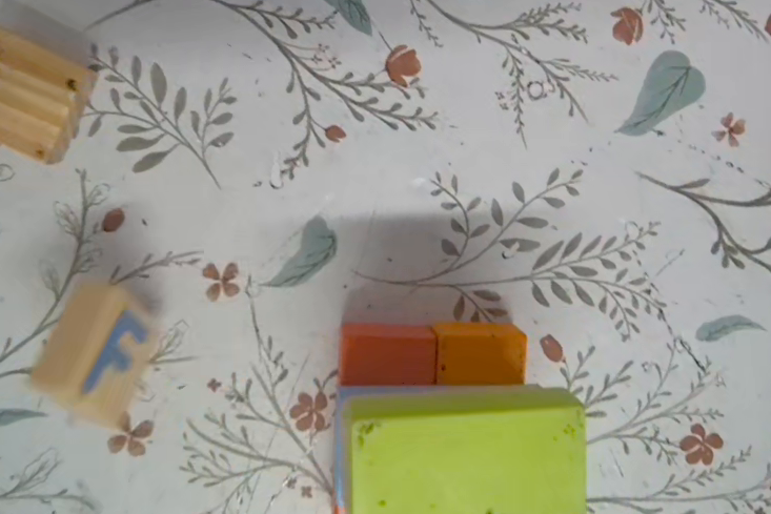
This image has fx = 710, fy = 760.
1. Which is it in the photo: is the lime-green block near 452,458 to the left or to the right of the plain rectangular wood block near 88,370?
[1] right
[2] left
1
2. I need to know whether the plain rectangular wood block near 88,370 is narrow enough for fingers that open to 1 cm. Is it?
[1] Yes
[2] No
2
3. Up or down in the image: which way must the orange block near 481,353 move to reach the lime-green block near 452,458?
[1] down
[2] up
1
